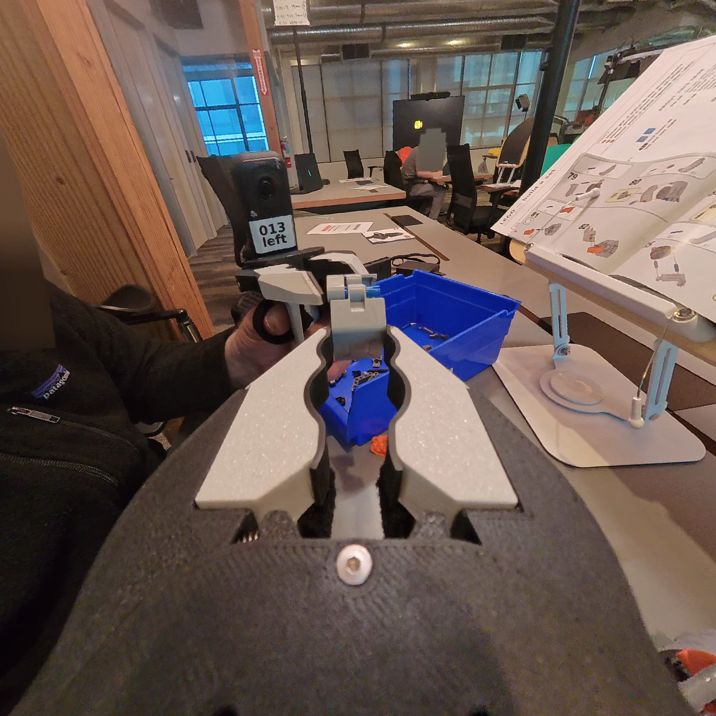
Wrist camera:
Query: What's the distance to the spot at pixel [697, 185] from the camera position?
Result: 26.9 cm.
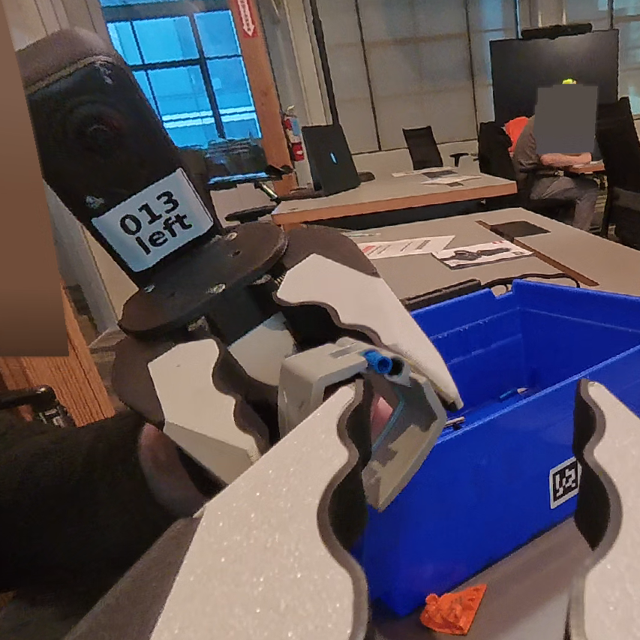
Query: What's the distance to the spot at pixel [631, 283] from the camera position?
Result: 87.9 cm.
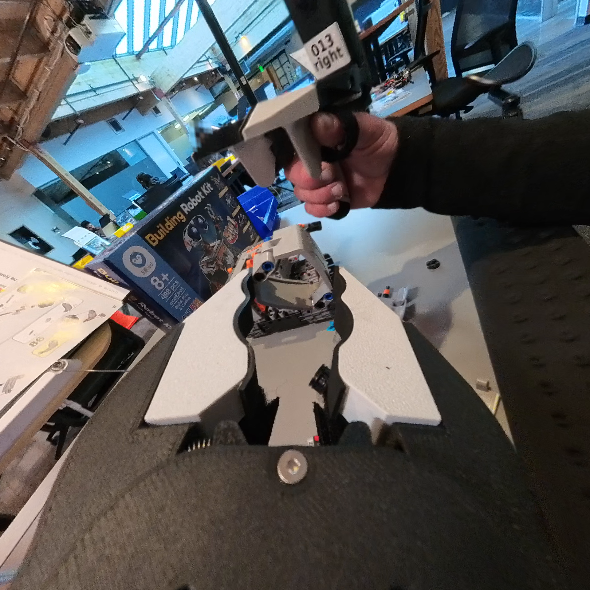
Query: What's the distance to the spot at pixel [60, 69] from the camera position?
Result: 398.0 cm.
